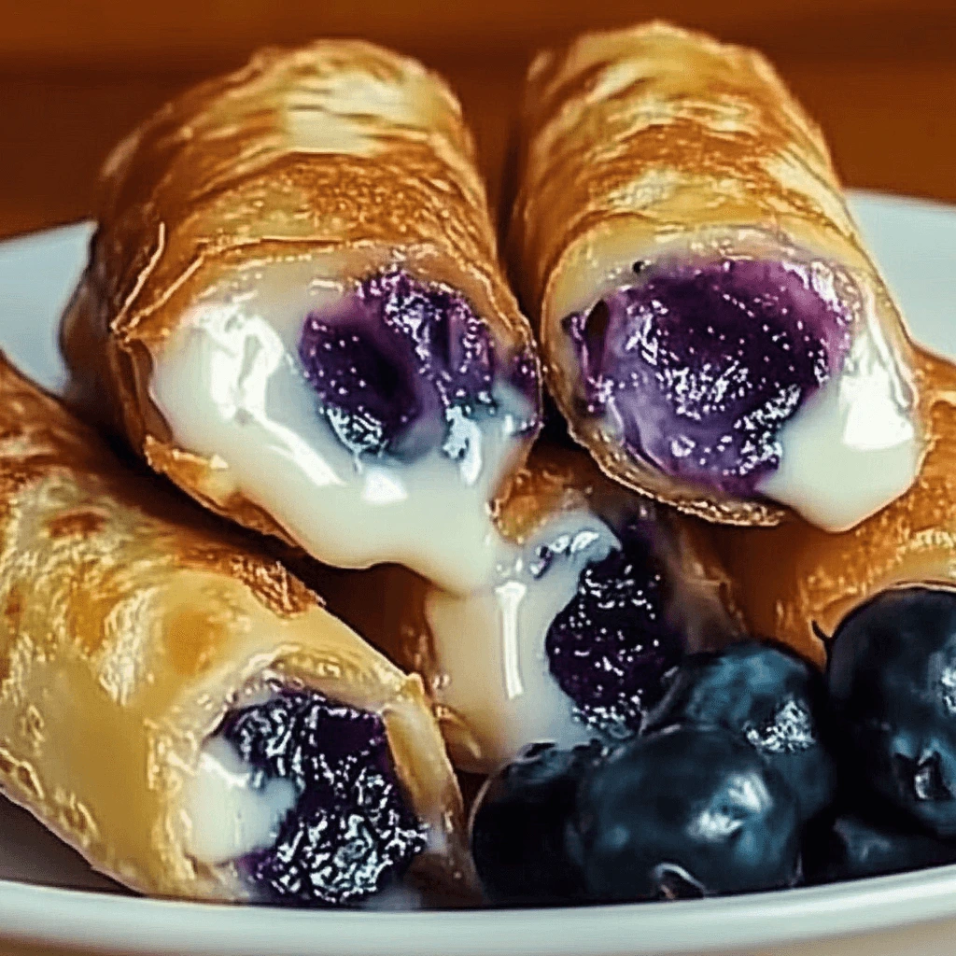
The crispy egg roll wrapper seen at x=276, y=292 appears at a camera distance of 11.6 in.
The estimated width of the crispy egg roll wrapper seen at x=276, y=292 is 1.5 in.
